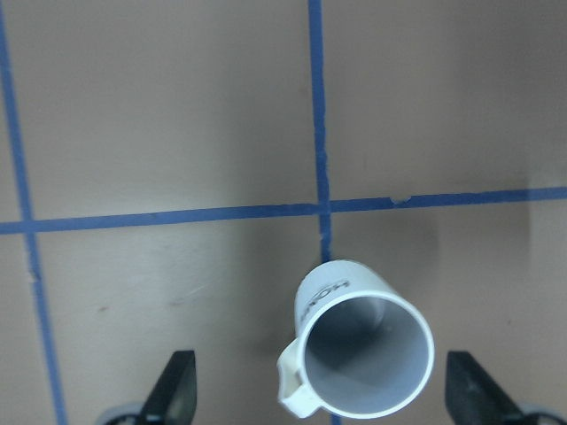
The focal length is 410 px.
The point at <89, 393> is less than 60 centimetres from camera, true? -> yes
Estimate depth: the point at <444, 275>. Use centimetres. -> I'd say 34.5 centimetres.
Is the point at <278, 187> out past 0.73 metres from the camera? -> no
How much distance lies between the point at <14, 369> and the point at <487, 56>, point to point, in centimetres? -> Somewhere around 46.9 centimetres.
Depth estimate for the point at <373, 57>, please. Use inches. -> It's about 12.6 inches away.
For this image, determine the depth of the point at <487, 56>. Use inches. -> Looks like 12.7 inches.
